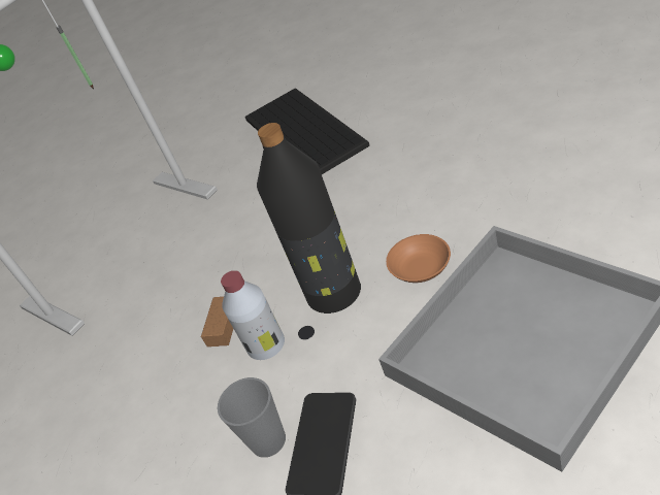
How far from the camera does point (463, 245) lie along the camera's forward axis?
3.691 ft

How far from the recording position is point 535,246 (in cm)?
104.1

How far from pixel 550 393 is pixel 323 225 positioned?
0.36 m

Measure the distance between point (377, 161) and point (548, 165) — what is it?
300 millimetres

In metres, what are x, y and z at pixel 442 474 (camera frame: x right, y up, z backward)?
(0.133, -0.269, -0.867)

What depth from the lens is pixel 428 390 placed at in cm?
92.6

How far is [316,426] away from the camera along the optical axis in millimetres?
952

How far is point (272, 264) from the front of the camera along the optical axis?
1.21 m

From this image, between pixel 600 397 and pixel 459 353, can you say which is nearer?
pixel 600 397

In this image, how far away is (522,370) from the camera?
0.94 metres

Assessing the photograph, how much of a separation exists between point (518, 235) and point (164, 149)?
0.69 metres

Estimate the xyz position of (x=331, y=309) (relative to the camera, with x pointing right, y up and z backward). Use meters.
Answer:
(0.002, -0.094, -1.094)

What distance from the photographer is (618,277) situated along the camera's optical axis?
972mm

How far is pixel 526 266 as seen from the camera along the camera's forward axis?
41.64 inches

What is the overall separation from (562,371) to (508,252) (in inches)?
8.84

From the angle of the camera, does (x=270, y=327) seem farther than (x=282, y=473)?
Yes

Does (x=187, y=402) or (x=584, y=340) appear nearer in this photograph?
(x=584, y=340)
